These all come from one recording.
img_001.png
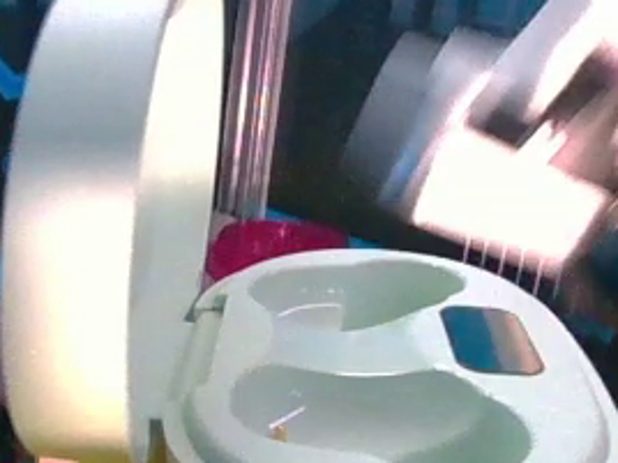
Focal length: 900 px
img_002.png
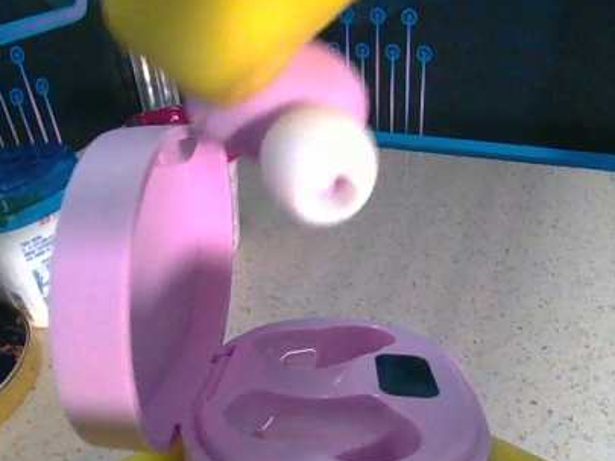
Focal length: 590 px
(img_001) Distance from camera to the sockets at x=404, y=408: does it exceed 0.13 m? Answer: no
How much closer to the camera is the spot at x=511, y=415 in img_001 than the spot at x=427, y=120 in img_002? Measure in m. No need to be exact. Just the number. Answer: 0.63
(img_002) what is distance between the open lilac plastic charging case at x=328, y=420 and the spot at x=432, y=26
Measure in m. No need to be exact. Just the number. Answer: 0.64
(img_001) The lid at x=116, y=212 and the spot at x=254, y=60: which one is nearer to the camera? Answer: lid at x=116, y=212
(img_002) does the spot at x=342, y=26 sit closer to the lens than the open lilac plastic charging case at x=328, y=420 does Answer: no
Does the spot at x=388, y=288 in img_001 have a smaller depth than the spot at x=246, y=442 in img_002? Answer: no
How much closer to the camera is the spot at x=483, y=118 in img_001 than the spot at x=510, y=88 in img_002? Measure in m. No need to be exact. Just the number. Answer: 0.51
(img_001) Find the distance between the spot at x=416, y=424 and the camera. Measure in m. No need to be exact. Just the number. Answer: 0.07
